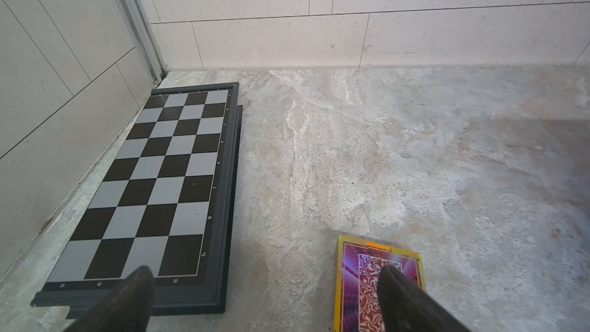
Input: Work out how far the chessboard seen at [156, 219] is from the camera's viewpoint. Measure in centimeters. No need to be exact.
Output: 19
Input: How far is the shiny patterned card beyond where the jaws currently end, along the gripper axis, in centimeters? No need to be exact.
Output: 5
Input: Is the gripper lined up with the shiny patterned card to within 4 cm? Return a boolean.
Output: False
Input: Should the hand be moved left or right to match up with the chessboard seen at [156, 219]?
Output: left
